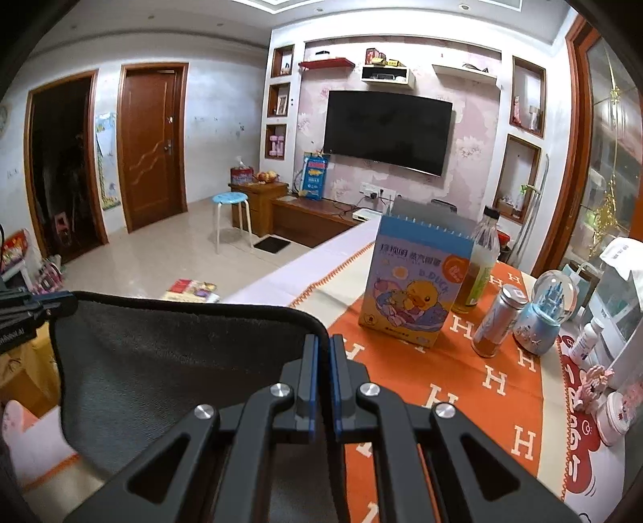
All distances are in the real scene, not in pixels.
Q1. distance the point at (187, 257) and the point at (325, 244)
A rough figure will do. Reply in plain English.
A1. Best guess: 6 feet.

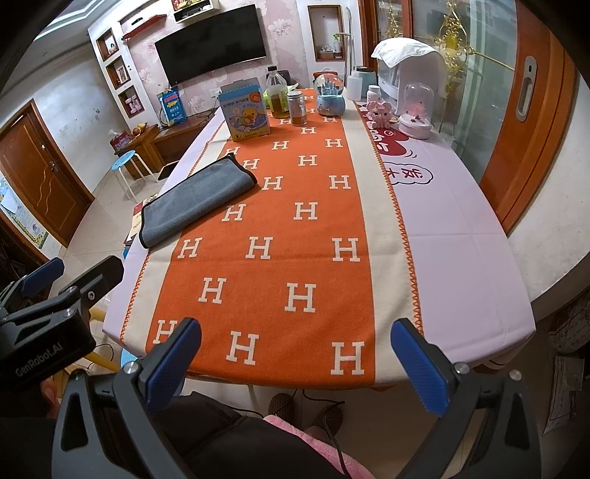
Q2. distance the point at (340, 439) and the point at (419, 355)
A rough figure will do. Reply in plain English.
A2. Best guess: 3 feet.

